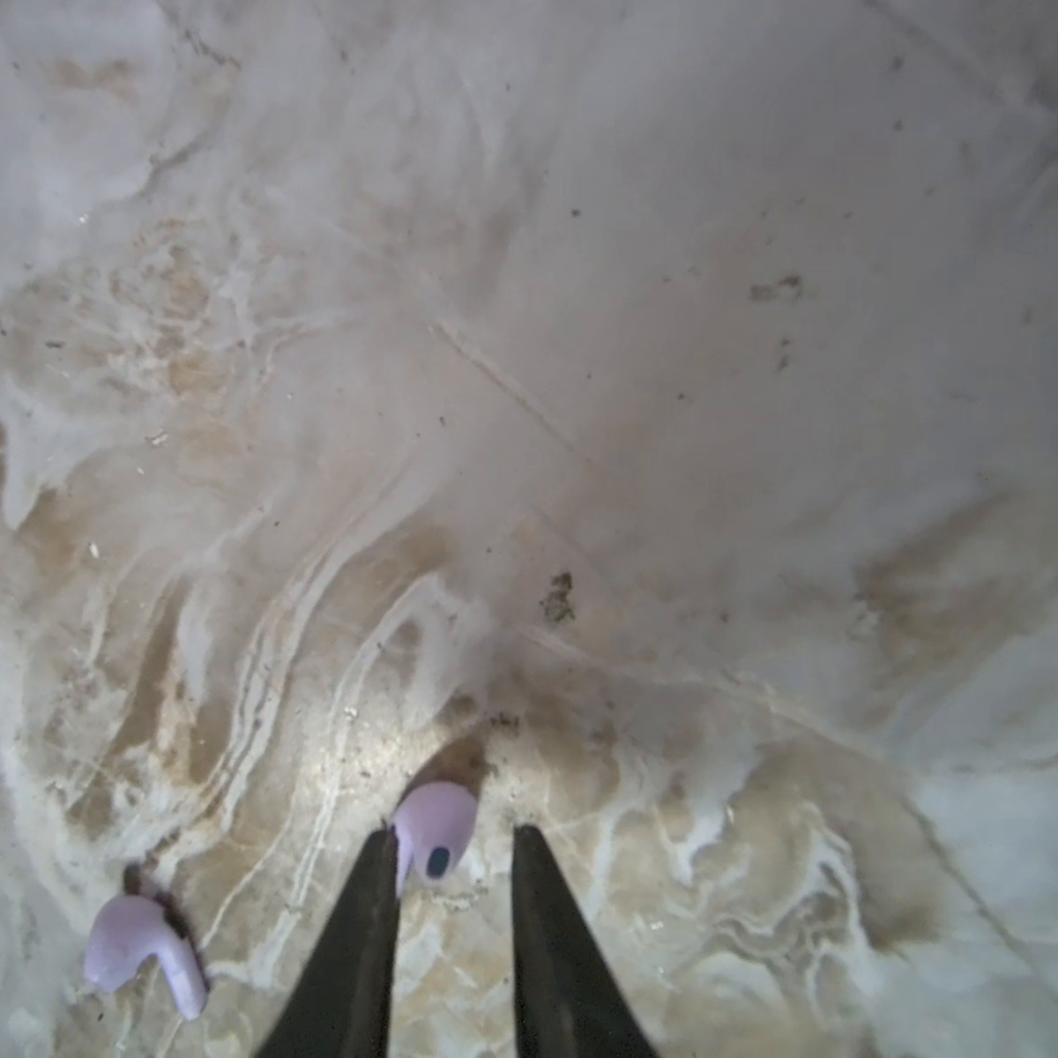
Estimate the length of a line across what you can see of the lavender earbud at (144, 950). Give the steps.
Real span ≈ 2.6 cm
Endpoints: (91, 932), (201, 970)
Span in pixels = √((201 − 91)² + (970 − 932)²) = 116 px
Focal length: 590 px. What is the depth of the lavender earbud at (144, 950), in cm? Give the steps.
Distance = focal length × real span / span in pixels = 590 × 2.6 / 116 = 13.2 cm
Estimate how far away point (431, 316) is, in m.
0.103
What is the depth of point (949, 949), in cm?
10.7
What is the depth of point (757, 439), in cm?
9.7
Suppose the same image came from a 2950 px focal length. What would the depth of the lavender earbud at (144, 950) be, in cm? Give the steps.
Distance = focal length × real span / span in pixels = 2950 × 2.6 / 116 = 66.1 cm
